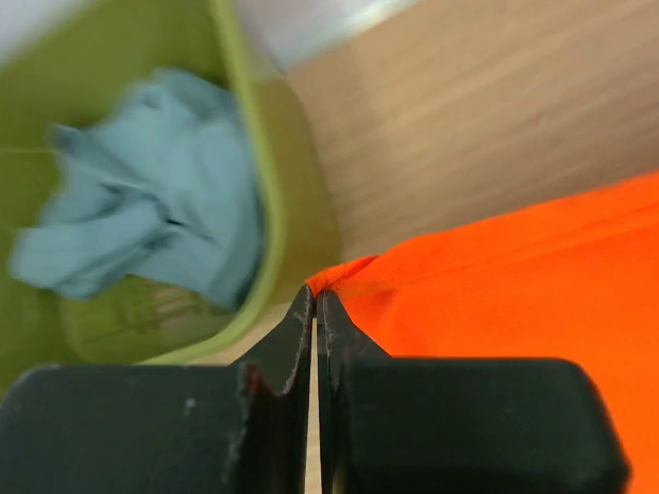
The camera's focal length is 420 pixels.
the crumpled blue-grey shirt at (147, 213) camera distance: 15.1 inches.
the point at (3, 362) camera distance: 15.7 inches.
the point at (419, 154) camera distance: 15.1 inches.
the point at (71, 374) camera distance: 1.3 inches.
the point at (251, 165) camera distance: 12.2 inches.
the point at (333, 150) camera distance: 16.1 inches.
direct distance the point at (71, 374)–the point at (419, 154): 14.8 inches.
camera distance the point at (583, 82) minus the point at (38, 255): -2.4 inches.
